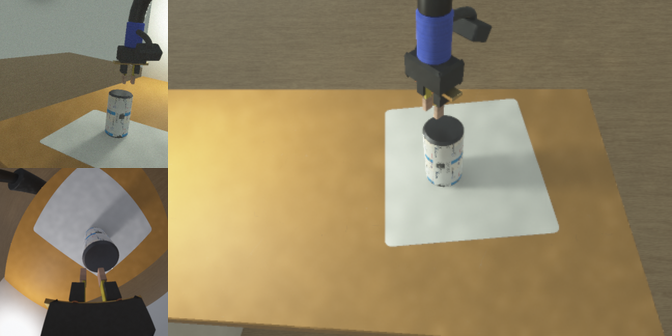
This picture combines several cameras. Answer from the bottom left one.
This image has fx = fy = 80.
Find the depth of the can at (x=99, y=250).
Approximately 12.5 cm.
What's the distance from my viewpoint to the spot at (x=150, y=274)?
Approximately 133.6 cm.
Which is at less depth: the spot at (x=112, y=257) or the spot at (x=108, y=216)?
The spot at (x=112, y=257).
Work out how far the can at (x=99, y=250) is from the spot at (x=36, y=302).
Approximately 71.0 cm.
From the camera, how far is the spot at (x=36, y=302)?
Approximately 50.5 cm.
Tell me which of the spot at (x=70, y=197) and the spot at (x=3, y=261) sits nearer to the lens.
The spot at (x=70, y=197).
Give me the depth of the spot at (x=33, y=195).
Approximately 75.0 cm.
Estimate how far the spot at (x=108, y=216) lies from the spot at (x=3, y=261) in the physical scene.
Approximately 241.9 cm.
